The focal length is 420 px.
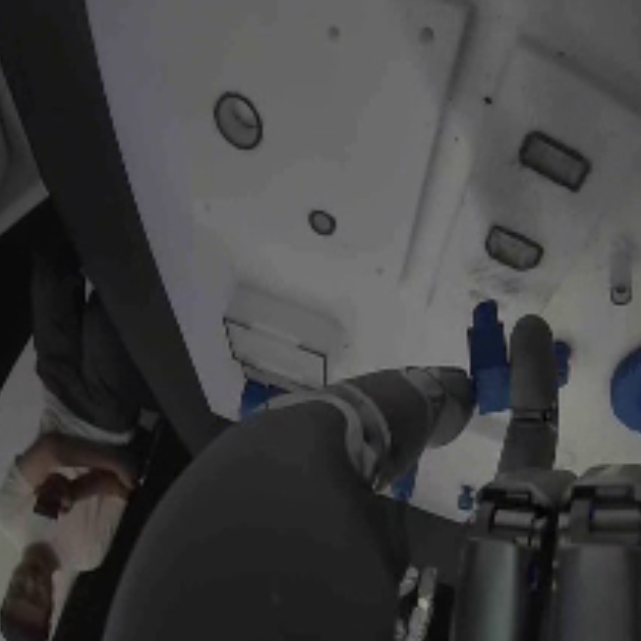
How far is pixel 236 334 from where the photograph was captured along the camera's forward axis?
0.25 meters

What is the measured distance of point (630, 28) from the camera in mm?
93

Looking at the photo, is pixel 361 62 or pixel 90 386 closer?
pixel 361 62

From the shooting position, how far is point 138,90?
0.18 m

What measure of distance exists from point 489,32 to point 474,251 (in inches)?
2.82

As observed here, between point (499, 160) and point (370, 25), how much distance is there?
5.7 cm

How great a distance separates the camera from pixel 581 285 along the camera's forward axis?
15.8 centimetres

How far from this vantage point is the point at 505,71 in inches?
4.54

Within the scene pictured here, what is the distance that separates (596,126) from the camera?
0.360 ft

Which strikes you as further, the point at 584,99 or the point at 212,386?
the point at 212,386

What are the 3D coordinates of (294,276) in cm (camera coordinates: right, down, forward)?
(-1.5, -2.0, 23.3)

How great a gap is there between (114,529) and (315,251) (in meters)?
1.32

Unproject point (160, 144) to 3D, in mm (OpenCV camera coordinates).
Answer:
(-82, -71, 203)

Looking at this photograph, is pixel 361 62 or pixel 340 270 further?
pixel 340 270

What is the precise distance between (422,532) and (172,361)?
1.060 ft

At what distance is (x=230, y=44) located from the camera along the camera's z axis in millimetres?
148

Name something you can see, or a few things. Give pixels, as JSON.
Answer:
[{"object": "small blue peg", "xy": [489, 358]}]

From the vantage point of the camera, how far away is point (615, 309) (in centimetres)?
15.6
